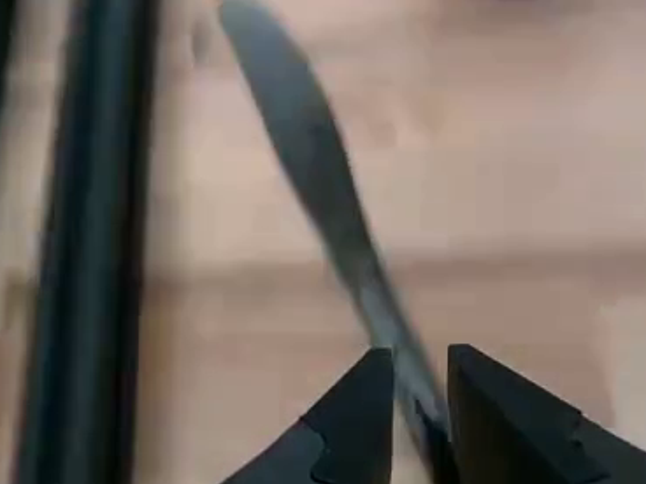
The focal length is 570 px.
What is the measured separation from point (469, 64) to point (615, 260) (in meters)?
0.07

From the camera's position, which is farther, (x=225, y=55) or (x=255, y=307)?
(x=225, y=55)

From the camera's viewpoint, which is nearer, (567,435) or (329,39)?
(567,435)

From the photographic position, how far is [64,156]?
0.552 ft

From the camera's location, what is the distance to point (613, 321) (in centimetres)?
13.6

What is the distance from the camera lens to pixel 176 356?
15.8 centimetres

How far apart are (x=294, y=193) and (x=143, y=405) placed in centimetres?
7.1

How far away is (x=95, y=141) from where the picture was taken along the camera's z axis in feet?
0.55

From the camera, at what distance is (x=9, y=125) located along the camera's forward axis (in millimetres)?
196

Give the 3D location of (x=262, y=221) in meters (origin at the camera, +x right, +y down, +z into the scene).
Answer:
(-0.017, -0.006, 0.165)

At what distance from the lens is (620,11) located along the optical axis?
0.17 metres

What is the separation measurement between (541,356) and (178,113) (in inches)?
5.08

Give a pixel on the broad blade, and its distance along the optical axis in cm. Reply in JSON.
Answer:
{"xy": [295, 111], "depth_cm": 17.4}

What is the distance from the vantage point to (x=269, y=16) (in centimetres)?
19.1

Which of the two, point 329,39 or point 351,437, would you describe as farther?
point 329,39

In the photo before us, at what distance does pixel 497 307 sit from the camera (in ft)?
0.47

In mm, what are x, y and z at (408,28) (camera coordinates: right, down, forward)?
(27, -66, 179)

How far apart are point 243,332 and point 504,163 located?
86 millimetres
